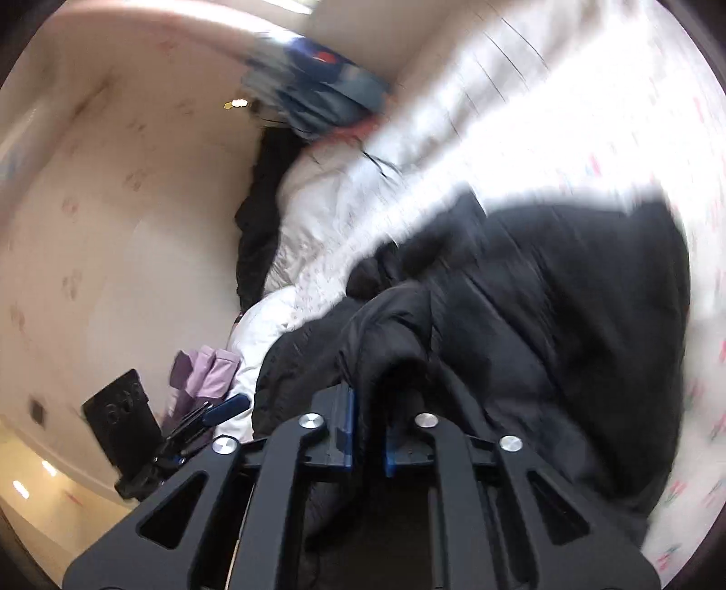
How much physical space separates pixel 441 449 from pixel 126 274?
1.207 metres

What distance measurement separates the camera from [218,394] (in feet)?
1.960

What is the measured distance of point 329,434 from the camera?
0.081 metres

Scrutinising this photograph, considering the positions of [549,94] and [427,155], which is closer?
[549,94]

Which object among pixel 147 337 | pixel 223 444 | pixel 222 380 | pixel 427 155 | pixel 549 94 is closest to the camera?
pixel 223 444

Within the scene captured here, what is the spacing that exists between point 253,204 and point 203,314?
46.3 cm

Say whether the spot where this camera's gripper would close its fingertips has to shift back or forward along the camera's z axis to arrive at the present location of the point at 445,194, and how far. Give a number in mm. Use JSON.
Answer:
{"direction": "forward", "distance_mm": 260}

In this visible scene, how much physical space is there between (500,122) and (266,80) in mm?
774

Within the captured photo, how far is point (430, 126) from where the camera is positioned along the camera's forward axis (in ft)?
1.509

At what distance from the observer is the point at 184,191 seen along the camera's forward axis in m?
0.986

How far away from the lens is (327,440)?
0.079m

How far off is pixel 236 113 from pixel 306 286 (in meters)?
0.855

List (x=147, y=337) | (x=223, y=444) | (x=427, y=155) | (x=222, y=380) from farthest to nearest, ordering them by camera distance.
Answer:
(x=147, y=337) > (x=222, y=380) > (x=427, y=155) > (x=223, y=444)

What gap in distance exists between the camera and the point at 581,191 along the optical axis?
0.582 feet

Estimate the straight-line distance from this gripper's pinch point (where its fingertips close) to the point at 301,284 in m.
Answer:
0.703

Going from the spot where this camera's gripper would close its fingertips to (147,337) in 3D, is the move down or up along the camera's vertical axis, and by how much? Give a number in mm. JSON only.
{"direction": "down", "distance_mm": 112}

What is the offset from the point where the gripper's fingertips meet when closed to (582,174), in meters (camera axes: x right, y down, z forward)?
(0.205, -0.152, 0.050)

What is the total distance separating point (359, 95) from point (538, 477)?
0.929 meters

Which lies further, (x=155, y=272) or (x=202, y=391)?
(x=155, y=272)

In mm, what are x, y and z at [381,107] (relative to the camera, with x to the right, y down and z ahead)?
(62, -595, 720)

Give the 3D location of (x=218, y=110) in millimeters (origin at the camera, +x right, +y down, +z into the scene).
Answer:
(-625, -824, 899)

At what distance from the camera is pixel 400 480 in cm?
7.0

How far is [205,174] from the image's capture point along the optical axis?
1.045m

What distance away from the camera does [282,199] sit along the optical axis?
0.912 meters

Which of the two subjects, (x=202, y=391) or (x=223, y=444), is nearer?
(x=223, y=444)

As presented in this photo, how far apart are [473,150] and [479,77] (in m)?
0.165

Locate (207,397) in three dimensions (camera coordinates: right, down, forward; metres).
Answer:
(-0.379, 0.244, 0.581)
